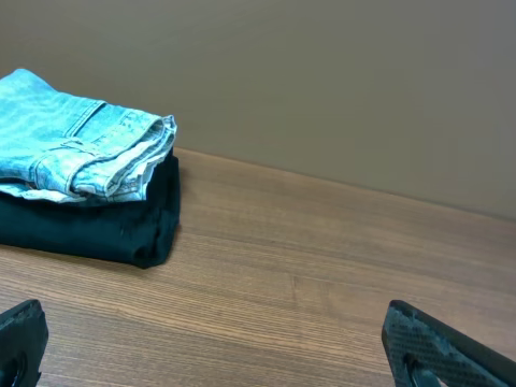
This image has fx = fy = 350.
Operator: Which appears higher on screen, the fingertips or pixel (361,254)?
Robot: Pixel (361,254).
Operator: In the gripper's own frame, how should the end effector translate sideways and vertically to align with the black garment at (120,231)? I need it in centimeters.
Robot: Left 9.4 centimeters; down 11.0 centimeters.
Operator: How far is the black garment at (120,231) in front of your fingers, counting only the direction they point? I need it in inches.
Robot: 8.6 inches.
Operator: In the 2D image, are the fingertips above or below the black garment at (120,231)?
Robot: Below.
